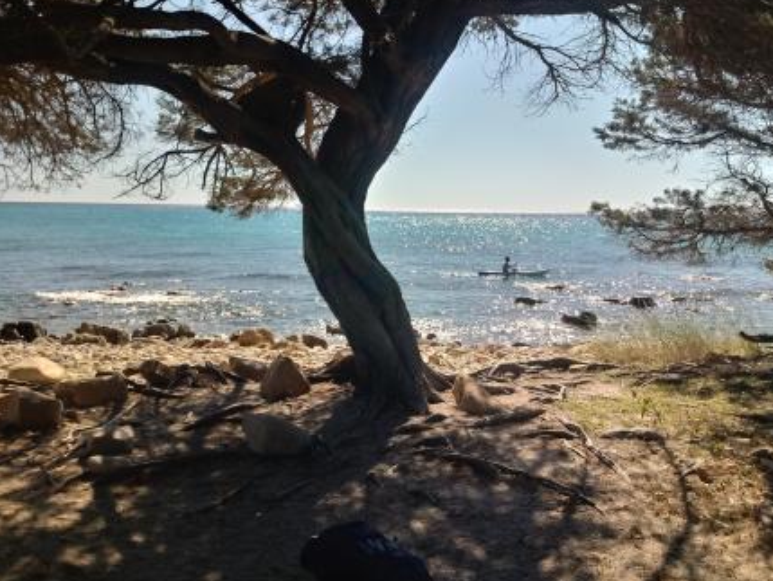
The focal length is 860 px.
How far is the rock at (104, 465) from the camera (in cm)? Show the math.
Endpoints: (82, 465), (131, 465)
True size ≈ 32.3 cm
Size in pixels = 131 − 82 = 49 px
Depth = focal length × true size ÷ size in pixels = 860 × 32.3 ÷ 49 = 566.9 cm
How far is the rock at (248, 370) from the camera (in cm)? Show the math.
Endpoints: (228, 363), (265, 372)
True size ≈ 38.7 cm
Size in pixels = √((265 − 228)² + (372 − 363)²) = 38 px
Depth = focal length × true size ÷ size in pixels = 860 × 38.7 ÷ 38 = 875.8 cm
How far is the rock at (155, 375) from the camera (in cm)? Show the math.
Endpoints: (138, 368), (176, 379)
True size ≈ 37.9 cm
Size in pixels = √((176 − 138)² + (379 − 368)²) = 40 px
Depth = focal length × true size ÷ size in pixels = 860 × 37.9 ÷ 40 = 814.9 cm
